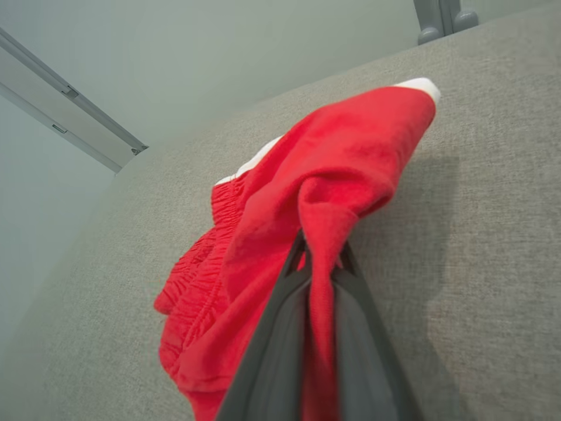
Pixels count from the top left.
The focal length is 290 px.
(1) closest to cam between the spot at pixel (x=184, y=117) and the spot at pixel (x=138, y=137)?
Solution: The spot at pixel (x=184, y=117).
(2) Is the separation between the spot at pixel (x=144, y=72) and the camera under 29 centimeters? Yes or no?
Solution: No.
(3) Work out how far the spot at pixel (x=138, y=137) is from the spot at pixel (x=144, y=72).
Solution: 27.5 centimeters.
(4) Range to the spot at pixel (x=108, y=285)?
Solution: 31.1 centimeters.
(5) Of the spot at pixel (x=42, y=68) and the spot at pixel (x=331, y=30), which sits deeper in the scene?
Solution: The spot at pixel (x=42, y=68).
